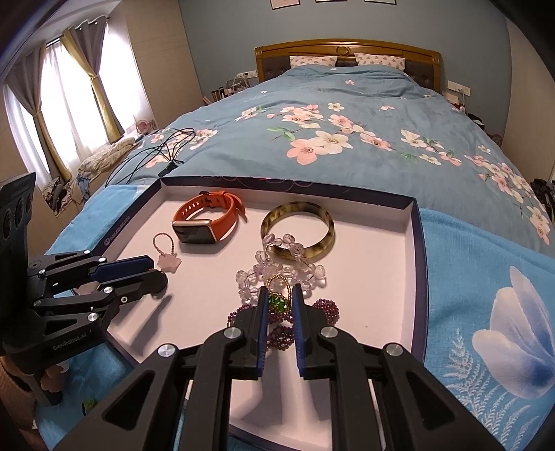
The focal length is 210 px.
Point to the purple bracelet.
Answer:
(278,333)

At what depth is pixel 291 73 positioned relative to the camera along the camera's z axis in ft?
4.48

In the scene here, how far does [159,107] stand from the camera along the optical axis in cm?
174.7

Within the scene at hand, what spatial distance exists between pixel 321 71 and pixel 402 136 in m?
1.27

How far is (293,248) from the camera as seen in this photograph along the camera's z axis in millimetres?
154

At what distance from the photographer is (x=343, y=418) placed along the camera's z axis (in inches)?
1.55

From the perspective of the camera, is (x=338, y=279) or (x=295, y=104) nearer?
(x=338, y=279)

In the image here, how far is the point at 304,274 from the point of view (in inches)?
5.83

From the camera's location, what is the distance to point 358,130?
1.675ft

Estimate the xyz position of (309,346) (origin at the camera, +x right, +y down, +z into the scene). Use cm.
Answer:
(1.2, 4.0, 7.4)

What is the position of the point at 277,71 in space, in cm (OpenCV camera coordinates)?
(-1.1, -165.7, 160.5)

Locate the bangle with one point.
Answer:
(297, 234)

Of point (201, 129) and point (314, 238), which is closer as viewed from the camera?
point (314, 238)

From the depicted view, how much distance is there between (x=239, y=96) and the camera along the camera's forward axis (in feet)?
3.64

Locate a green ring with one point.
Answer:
(278, 301)

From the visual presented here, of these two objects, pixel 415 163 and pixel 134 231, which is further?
pixel 415 163

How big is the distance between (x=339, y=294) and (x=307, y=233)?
6.0cm

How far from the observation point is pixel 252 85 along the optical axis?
191.8 centimetres

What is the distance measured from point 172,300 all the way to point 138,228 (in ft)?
0.43

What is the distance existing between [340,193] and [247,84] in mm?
2460
